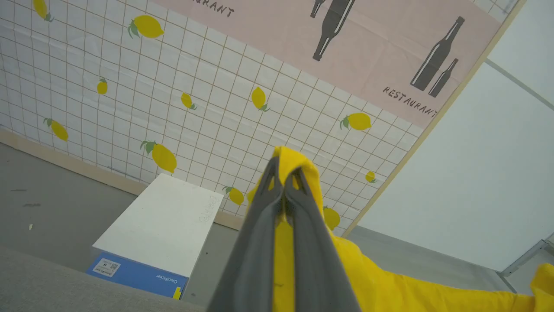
[request] If you read the photo like a line of English text, does the white board at <156, 235> come after or before the middle?
[reply] before
[request] In the picture, is moving to the pink sign from the centre a move towards or away from the right edge?
[reply] towards
[request] Between the pink sign and the image centre, which has the smaller pixel x-coordinate, the centre or the object?
[reply] the centre
